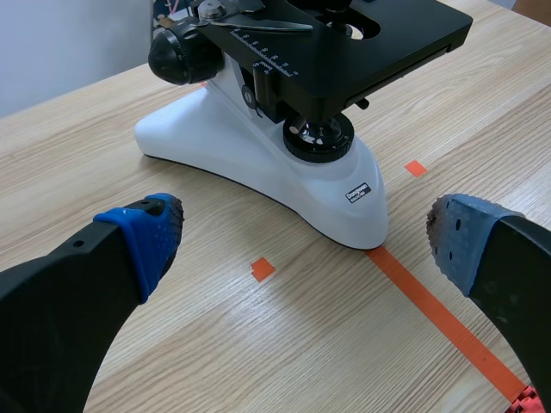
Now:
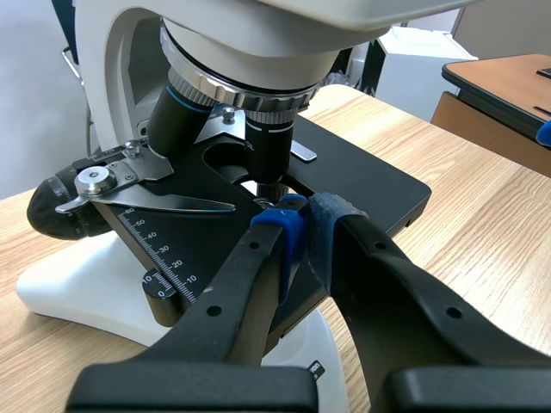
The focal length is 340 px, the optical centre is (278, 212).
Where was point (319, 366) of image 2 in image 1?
[367, 186]
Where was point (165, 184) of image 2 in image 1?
[260, 15]
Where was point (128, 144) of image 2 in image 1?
out of view
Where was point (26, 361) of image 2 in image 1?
[145, 187]
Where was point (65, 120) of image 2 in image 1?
[130, 28]
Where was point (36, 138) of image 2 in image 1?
[106, 46]
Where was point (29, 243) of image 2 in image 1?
[132, 111]
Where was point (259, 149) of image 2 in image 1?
out of view
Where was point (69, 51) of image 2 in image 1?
out of view
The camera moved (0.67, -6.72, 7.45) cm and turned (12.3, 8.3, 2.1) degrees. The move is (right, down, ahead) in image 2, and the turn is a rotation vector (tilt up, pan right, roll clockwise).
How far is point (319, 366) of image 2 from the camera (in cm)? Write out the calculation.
Same point in image 1: (367, 186)
Lens distortion: small
With the camera's turn undone = (367, 186) rotated by (-12.3, -8.3, -2.1) degrees = (316, 257)
Shift in y = 257 - 366 = -109 px
Pixels from centre = 257 - 212 = 45 px
Depth = (focal length · move down - pixels from centre · move ahead) / shift = (340 · (-6.72) - 45 · 7.45) / (-109) = (-2284.8 - 335.25) / (-109) = -2620.05 / (-109) = 24.0 cm
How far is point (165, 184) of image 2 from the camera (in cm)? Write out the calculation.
Same point in image 1: (260, 15)
Lens distortion: small
With the camera's turn undone = (260, 15) rotated by (-12.3, -8.3, -2.1) degrees = (208, 102)
Shift in y = 102 - 184 = -82 px
Pixels from centre = 102 - 212 = -110 px
Depth = (focal length · move down - pixels from centre · move ahead) / shift = (340 · (-6.72) - (-110) · 7.45) / (-82) = (-2284.8 - (-819.5)) / (-82) = -1465.3 / (-82) = 17.9 cm
